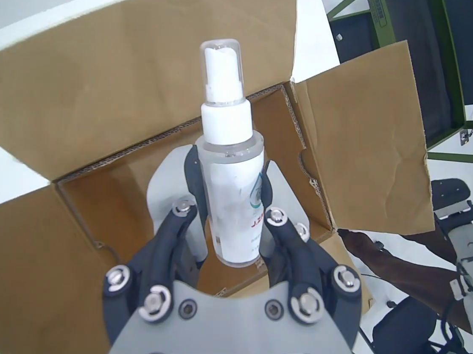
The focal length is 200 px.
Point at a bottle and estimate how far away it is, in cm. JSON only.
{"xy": [231, 157], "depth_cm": 10.1}
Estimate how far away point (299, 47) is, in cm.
42.3
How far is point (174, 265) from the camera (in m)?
0.074
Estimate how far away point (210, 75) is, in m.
0.092
